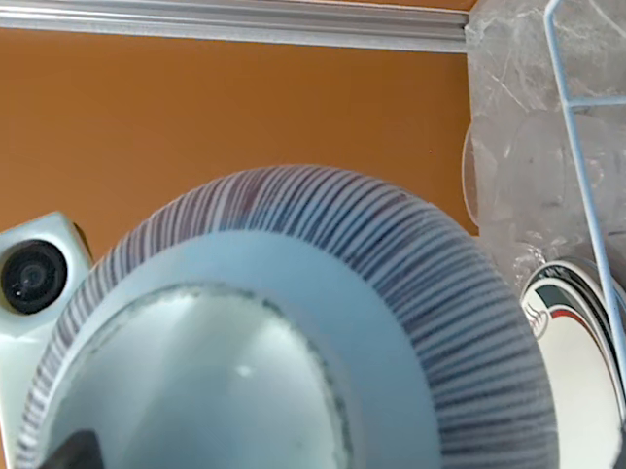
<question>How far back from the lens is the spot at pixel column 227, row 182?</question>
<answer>130 millimetres</answer>
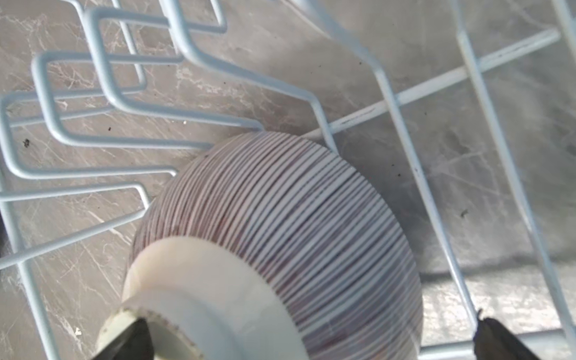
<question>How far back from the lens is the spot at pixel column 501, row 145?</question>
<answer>120 millimetres</answer>
